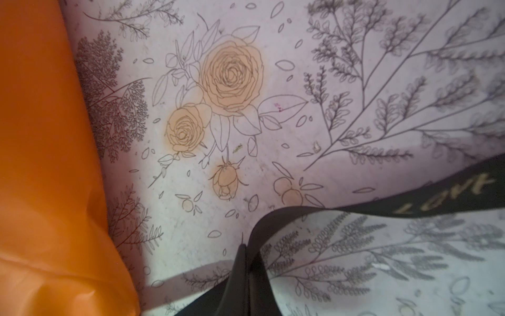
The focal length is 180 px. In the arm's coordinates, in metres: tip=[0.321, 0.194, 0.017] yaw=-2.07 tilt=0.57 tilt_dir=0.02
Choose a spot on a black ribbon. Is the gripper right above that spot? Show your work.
Black ribbon: at (458, 196)
Spot straight below the gripper: (250, 249)
Gap right in the picture ≈ 0.091 m
Gap up in the picture ≈ 0.034 m
Picture right, in the arm's axes = (cos(yaw), sin(yaw)) = (cos(-2.07), sin(-2.07)) = (-0.479, -0.878)
Picture up, in the arm's axes = (-sin(yaw), cos(yaw)) = (0.878, -0.479)
Move = gap right * picture right + gap up * picture up = 0.091 * (-0.479, -0.878) + 0.034 * (0.878, -0.479) = (-0.014, -0.096) m
New position = tip + move = (0.321, 0.194) + (-0.014, -0.096) = (0.307, 0.098) m
Distance to move = sqrt((-0.014)^2 + (-0.096)^2) = 0.097 m
Lined up (within 0.02 m)? 0.097 >= 0.02, so no
